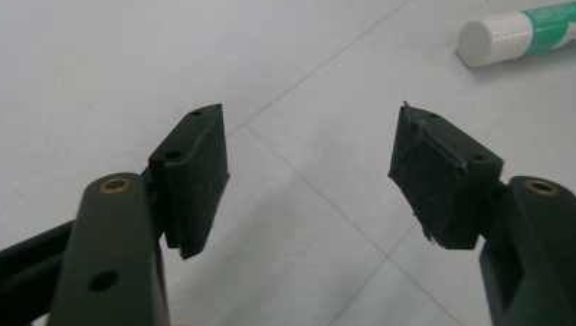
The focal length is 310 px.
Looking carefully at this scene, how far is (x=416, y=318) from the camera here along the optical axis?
0.123 m

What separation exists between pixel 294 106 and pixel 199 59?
6.4 cm

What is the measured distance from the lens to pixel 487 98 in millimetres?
173

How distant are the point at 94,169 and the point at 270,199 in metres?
0.085

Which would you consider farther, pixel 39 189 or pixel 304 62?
pixel 304 62

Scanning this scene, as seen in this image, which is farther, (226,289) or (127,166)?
(127,166)

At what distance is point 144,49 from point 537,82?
23.2 cm

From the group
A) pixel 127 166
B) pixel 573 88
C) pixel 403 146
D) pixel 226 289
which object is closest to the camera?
pixel 403 146

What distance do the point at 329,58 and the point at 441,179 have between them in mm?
122

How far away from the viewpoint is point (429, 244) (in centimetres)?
13.6

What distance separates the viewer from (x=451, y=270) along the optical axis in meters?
0.131

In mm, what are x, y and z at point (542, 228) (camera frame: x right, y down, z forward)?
(50, 13, 60)

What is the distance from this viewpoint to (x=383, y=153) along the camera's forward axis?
156 mm

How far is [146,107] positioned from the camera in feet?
0.543

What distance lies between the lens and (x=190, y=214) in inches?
3.27

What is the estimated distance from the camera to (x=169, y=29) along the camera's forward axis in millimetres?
193

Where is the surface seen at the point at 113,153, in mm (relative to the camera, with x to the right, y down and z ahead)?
(-86, -5, 153)

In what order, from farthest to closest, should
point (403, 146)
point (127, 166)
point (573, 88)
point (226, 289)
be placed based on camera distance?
point (573, 88) > point (127, 166) > point (226, 289) > point (403, 146)

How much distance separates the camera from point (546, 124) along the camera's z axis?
16.6 centimetres

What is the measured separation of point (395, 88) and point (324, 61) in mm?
44

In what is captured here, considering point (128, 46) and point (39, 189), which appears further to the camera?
point (128, 46)

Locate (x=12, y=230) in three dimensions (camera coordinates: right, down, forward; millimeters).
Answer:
(-118, 29, 134)
